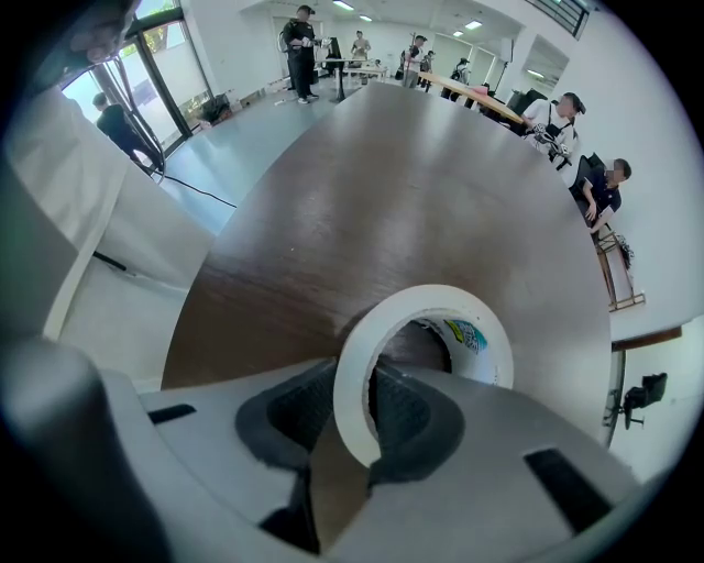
In camera coordinates, the point at <210, 301> has a depth of 14.6cm.
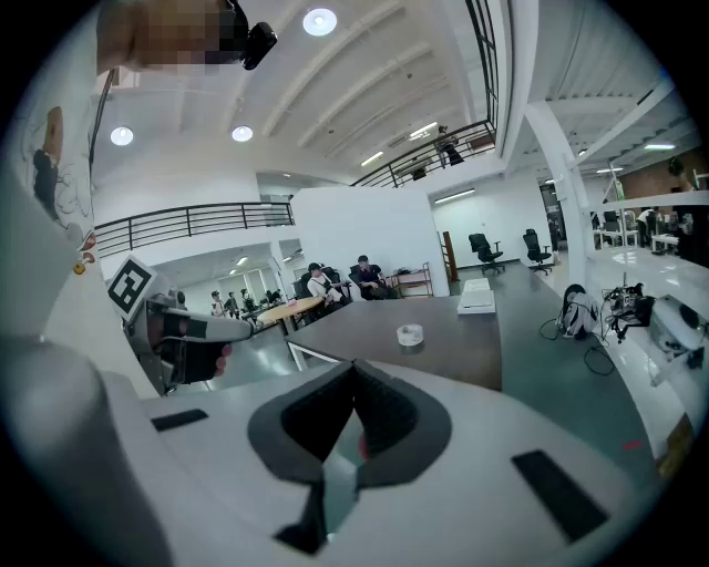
In camera coordinates, the point at <330, 148> has a depth of 584.7cm.
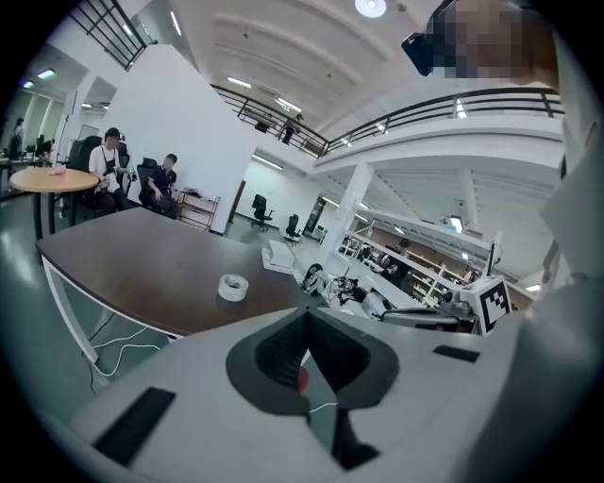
In camera coordinates, the point at <254, 164> has a depth of 488.7cm.
